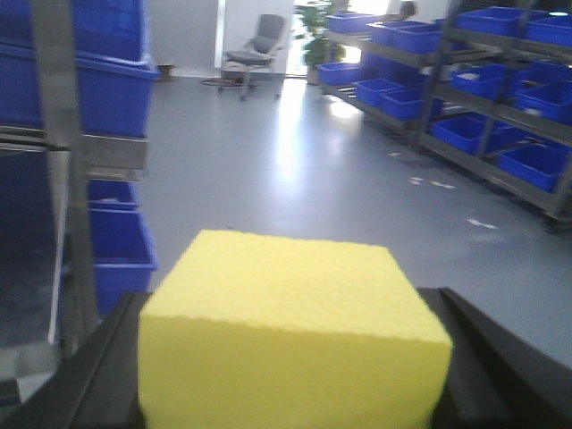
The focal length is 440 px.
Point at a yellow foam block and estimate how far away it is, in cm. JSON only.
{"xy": [269, 332], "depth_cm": 7.3}
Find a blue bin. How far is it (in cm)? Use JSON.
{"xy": [123, 248], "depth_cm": 184.6}
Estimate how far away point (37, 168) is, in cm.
75.2
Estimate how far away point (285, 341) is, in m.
0.074
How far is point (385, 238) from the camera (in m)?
2.735
